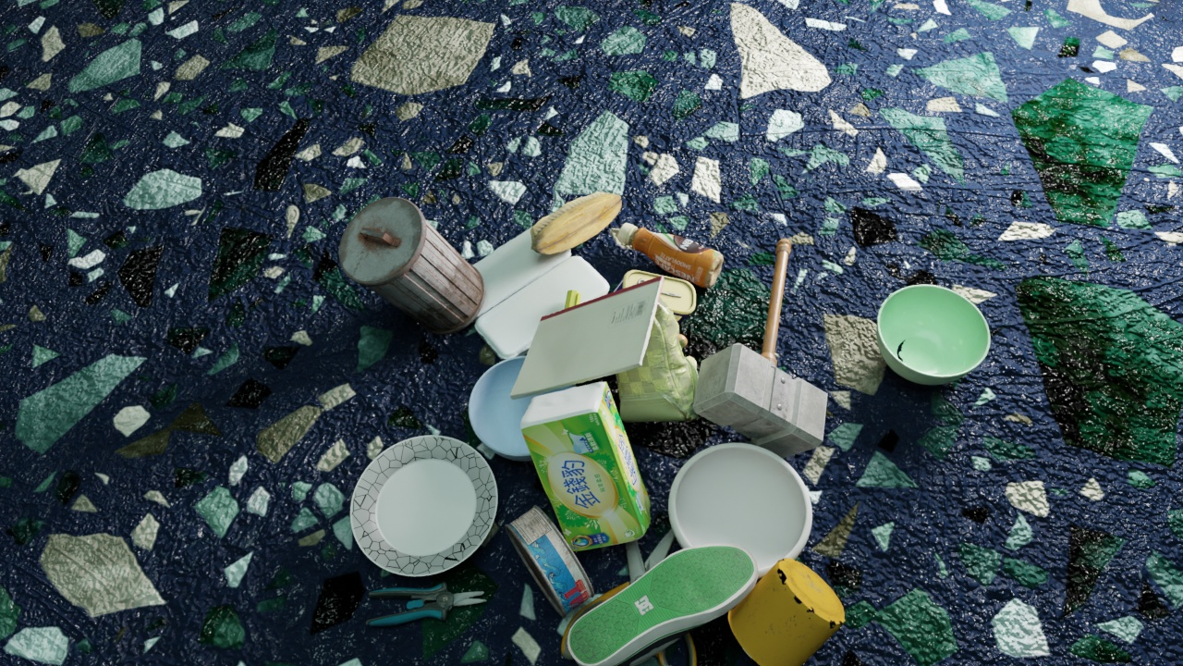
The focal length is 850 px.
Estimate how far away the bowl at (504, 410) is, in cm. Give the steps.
Endpoints: (518, 356), (513, 460)
Physical span ≈ 14.3 cm
Span in the image = √((518 - 513)² + (460 - 356)²) = 104 px
Depth = focal length × physical span / span in the image = 850 × 14.3 / 104 = 116.9 cm
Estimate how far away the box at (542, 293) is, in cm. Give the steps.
Endpoints: (476, 330), (580, 256)
Physical span ≈ 19.7 cm
Span in the image = √((580 - 476)² + (330 - 256)²) = 128 px
Depth = focal length × physical span / span in the image = 850 × 19.7 / 128 = 130.8 cm
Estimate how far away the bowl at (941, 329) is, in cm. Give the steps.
Endpoints: (877, 336), (991, 336)
Physical span ≈ 16.0 cm
Span in the image = 991 - 877 = 114 px
Depth = focal length × physical span / span in the image = 850 × 16.0 / 114 = 119.3 cm
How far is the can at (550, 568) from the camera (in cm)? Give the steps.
Endpoints: (521, 515), (580, 606)
Physical span ≈ 13.1 cm
Span in the image = √((580 - 521)² + (606 - 515)²) = 108 px
Depth = focal length × physical span / span in the image = 850 × 13.1 / 108 = 103.1 cm
